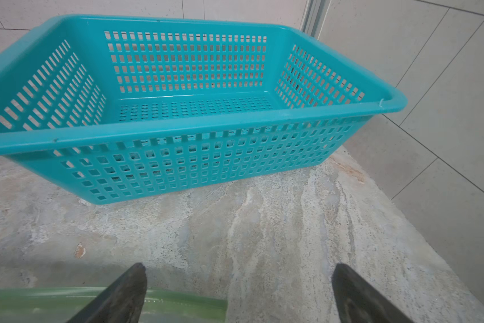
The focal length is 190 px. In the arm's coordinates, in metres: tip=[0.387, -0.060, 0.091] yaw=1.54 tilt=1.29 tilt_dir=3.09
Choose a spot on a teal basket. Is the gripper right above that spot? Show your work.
Teal basket: pixel (132, 108)
Going straight down, the gripper lands at: (232, 313)
Gap right in the picture ≈ -0.177 m
Gap up in the picture ≈ 0.255 m
Picture right, in the arm's axes = (cos(yaw), sin(yaw)) = (cos(1.54), sin(1.54)) = (0.031, 1.000)
Picture up, in the arm's axes = (-sin(yaw), cos(yaw)) = (-1.000, 0.031)
Move = gap right · picture right + gap up · picture up = -0.177 · (0.031, 1.000) + 0.255 · (-1.000, 0.031) = (-0.260, -0.169) m
Goal = tip + move = (0.387, -0.060) + (-0.260, -0.169) = (0.127, -0.229) m
Distance to move = √((-0.260)² + (-0.169)²) = 0.310 m
Lined up (within 0.02 m)? 0.310 ≥ 0.02, so no
